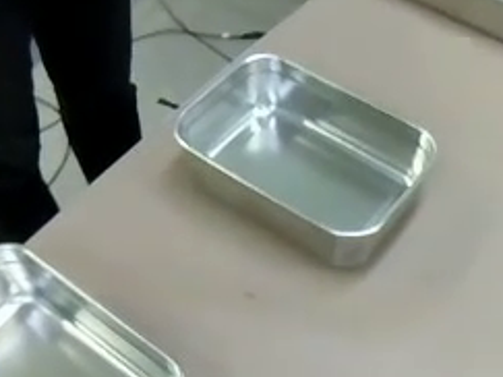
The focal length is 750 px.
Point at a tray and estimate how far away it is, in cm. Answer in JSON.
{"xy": [284, 143], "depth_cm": 62.9}
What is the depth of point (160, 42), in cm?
207.7
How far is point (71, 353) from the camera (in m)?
0.51
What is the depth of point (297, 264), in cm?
56.2
